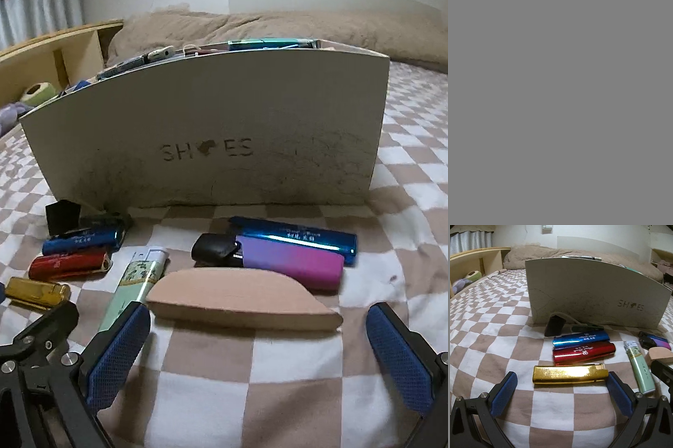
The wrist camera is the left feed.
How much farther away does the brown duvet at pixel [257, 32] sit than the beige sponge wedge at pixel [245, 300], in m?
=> 0.721 m
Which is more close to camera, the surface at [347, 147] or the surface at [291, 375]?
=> the surface at [291, 375]
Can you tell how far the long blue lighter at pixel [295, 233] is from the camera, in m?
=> 0.144 m
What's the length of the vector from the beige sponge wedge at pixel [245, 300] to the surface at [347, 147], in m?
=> 0.119 m
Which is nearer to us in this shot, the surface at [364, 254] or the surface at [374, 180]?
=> the surface at [364, 254]
